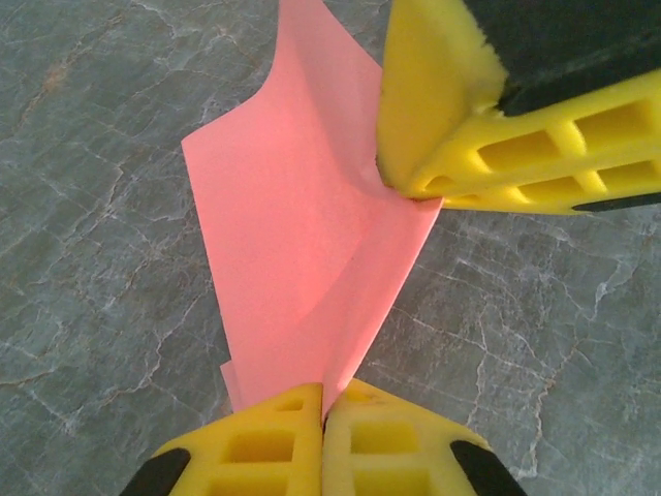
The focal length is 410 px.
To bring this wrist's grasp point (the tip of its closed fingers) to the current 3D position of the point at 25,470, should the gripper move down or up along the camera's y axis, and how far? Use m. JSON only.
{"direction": "down", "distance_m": 0.033}

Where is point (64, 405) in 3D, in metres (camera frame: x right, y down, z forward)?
(-0.085, 0.051, 0.130)

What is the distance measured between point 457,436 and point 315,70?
0.498 feet

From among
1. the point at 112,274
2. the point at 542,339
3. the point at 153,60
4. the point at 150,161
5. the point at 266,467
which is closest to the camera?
the point at 266,467

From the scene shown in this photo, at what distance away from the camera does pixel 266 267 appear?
14.1cm

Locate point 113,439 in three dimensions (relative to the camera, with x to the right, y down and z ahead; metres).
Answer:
(-0.066, 0.059, 0.125)

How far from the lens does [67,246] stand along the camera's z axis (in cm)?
15.6

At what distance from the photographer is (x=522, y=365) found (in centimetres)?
12.5

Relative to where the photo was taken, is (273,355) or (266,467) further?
(273,355)

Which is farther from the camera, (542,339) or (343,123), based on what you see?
(343,123)

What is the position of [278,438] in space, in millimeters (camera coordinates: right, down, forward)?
(-8, 34, 71)

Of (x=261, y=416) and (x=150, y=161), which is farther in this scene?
(x=150, y=161)

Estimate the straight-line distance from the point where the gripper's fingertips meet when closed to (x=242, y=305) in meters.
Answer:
0.055

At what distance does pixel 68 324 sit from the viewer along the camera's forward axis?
142 mm

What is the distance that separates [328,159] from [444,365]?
82 millimetres

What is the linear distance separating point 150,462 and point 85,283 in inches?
4.37

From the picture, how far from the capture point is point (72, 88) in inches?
7.63

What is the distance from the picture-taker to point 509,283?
0.136m

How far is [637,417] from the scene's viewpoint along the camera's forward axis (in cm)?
11.6

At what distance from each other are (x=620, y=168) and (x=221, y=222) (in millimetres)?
123

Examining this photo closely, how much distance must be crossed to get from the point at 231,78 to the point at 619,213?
168 mm

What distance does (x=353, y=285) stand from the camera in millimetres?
130

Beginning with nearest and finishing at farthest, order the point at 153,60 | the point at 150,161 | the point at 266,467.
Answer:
the point at 266,467
the point at 150,161
the point at 153,60

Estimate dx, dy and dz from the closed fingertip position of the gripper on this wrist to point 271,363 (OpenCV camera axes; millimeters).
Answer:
(-18, 1, 34)

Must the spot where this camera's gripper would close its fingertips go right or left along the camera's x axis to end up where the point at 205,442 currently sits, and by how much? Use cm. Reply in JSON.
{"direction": "left", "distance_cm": 2.0}

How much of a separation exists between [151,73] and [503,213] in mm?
171

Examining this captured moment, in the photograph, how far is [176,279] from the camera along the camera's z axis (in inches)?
5.76
